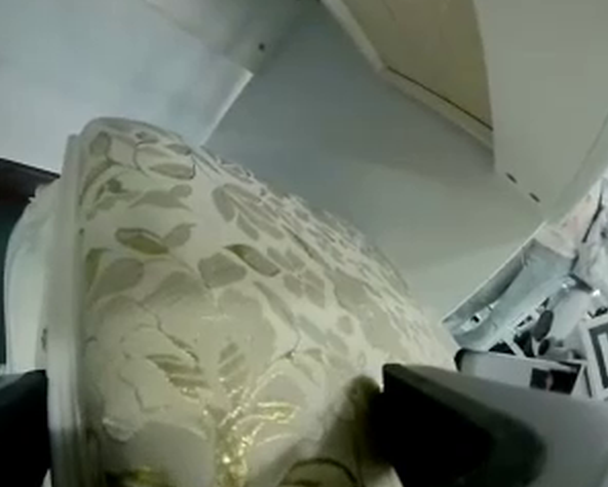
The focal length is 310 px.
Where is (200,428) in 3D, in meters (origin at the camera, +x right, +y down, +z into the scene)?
(-0.024, 0.048, 0.071)

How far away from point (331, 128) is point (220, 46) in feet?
0.93

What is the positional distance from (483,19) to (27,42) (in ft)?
1.92

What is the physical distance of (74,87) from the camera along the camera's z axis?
0.41 metres

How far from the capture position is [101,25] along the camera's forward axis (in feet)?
1.19

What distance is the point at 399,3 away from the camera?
0.768 ft

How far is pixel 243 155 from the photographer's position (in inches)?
23.64

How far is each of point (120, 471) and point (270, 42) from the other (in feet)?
2.32

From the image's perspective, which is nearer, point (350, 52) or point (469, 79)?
point (469, 79)

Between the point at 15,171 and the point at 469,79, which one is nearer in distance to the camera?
the point at 469,79

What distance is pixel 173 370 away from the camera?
76mm

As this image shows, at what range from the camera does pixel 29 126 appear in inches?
15.78

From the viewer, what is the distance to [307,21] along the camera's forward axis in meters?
0.55

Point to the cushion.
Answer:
(226,346)

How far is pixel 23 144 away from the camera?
41.5cm

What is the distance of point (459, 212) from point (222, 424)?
384mm

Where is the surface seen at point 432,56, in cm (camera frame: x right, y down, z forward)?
(14.2, -18.9, 29.4)

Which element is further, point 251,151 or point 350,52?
point 251,151
